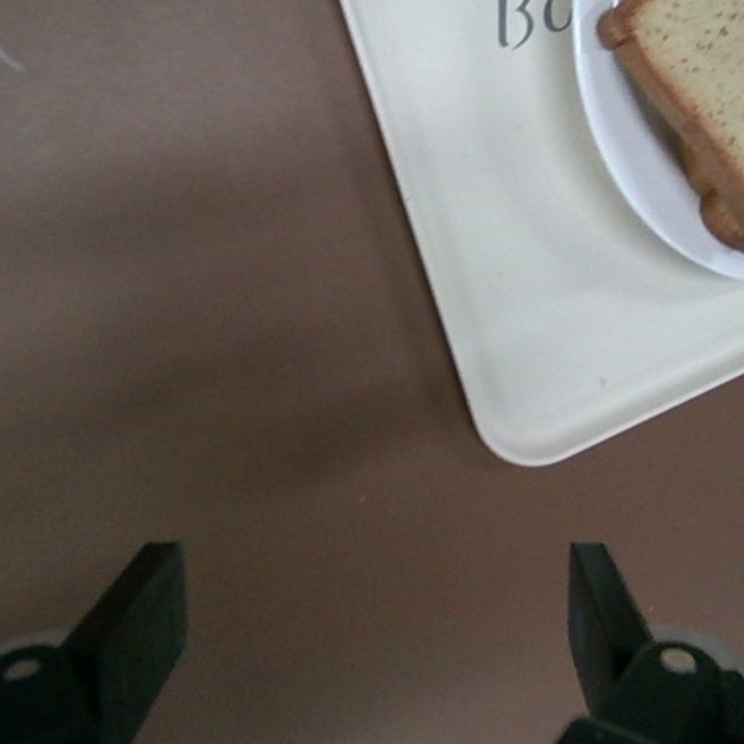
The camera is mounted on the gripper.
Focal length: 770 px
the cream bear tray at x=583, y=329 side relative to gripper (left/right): right
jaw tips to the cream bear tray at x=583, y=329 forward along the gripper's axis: 18.8 cm
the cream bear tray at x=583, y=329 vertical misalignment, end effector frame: 2.3 cm up
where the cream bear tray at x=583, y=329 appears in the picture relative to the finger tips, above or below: above
